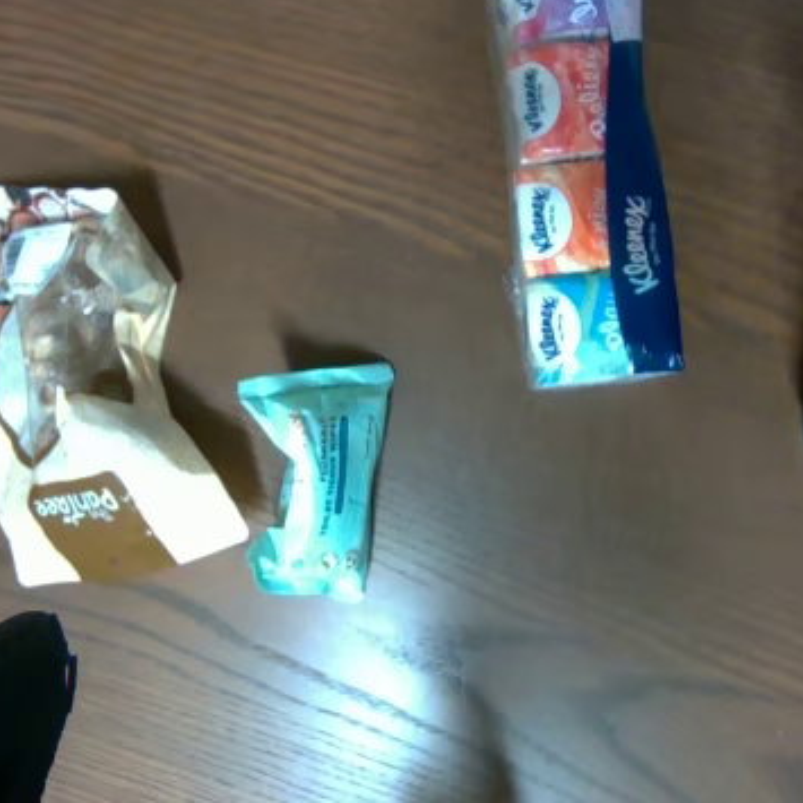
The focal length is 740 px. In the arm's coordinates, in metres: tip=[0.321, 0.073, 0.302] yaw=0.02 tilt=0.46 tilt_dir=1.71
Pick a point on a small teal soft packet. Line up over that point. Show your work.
Small teal soft packet: pixel (317, 408)
Spot straight below the gripper: (449, 457)
Offset right in the image ≈ -0.065 m
Offset up in the image ≈ 0.027 m
Image right, in the arm's axes = (cos(yaw), sin(yaw)) = (cos(0.02), sin(0.02)) = (1.000, 0.020)
Image up, in the arm's axes = (-sin(yaw), cos(yaw)) = (-0.020, 1.000)
Move = offset right * image right + offset up * image up = -0.065 * (1.000, 0.020) + 0.027 * (-0.020, 1.000) = (-0.066, 0.026) m
Goal = tip + move = (0.321, 0.073) + (-0.066, 0.026) = (0.255, 0.099) m
Length of the move = sqrt((-0.066)^2 + 0.026^2) = 0.071 m
Lined up before the move (within 0.02 m)? 0.071 >= 0.02, so no
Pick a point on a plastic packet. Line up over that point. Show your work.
Plastic packet: pixel (596, 297)
Spot straight below the gripper: (449, 457)
Offset right in the image ≈ 0.070 m
Offset up in the image ≈ 0.081 m
Image right, in the arm's axes = (cos(yaw), sin(yaw)) = (cos(0.02), sin(0.02)) = (1.000, 0.020)
Image up, in the arm's axes = (-sin(yaw), cos(yaw)) = (-0.020, 1.000)
Move = offset right * image right + offset up * image up = 0.070 * (1.000, 0.020) + 0.081 * (-0.020, 1.000) = (0.068, 0.082) m
Goal = tip + move = (0.321, 0.073) + (0.068, 0.082) = (0.389, 0.155) m
Length of the move = sqrt(0.068^2 + 0.082^2) = 0.107 m
Lined up before the move (within 0.02 m)? 0.107 >= 0.02, so no
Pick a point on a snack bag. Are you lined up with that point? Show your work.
Snack bag: pixel (111, 501)
Spot straight below the gripper: (449, 457)
Offset right in the image ≈ -0.173 m
Offset up in the image ≈ -0.022 m
Image right, in the arm's axes = (cos(yaw), sin(yaw)) = (cos(0.02), sin(0.02)) = (1.000, 0.020)
Image up, in the arm's axes = (-sin(yaw), cos(yaw)) = (-0.020, 1.000)
Move = offset right * image right + offset up * image up = -0.173 * (1.000, 0.020) + (-0.022) * (-0.020, 1.000) = (-0.173, -0.025) m
Goal = tip + move = (0.321, 0.073) + (-0.173, -0.025) = (0.148, 0.048) m
Length of the move = sqrt((-0.173)^2 + (-0.025)^2) = 0.175 m
Lined up (within 0.02 m)? 0.175 >= 0.02, so no
